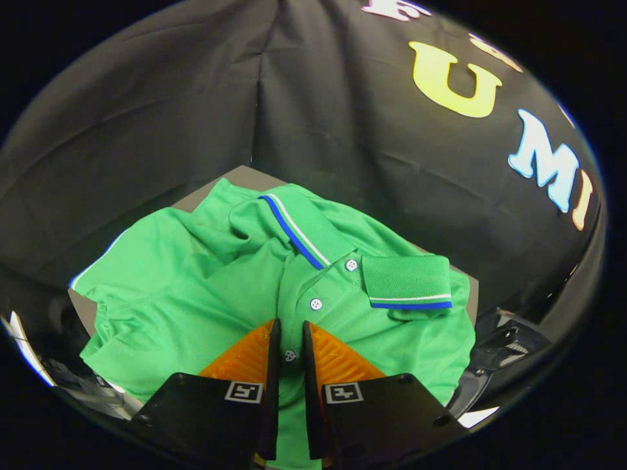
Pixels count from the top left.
<question>Estimate the distance that separates the surface at (392, 136) and the surface at (145, 305). No need to be exact.</question>
<answer>73 centimeters</answer>
<question>am i right that the surface at (407, 124) is further from camera than the surface at (177, 340)
Write 1 for yes and 0 for no.</question>
<answer>1</answer>
<question>between the surface at (461, 339) and the surface at (392, 136) which is further from camera</question>
<answer>the surface at (392, 136)</answer>
<question>Is the surface at (142, 291) nearer than 24 centimeters to the camera or not? Write 1 for yes and 0 for no.</question>
<answer>1</answer>
<question>So how far away from us is the surface at (145, 305) in this picture? No need to be exact.</question>
<answer>12 centimeters</answer>
<question>What's the distance from my viewpoint to the surface at (392, 218)? No need to be exact.</question>
<answer>77 centimeters</answer>
<question>How far apart are the surface at (392, 218) and the surface at (407, 124) in real space, point to point? No need to be exact.</question>
<answer>40 centimeters</answer>
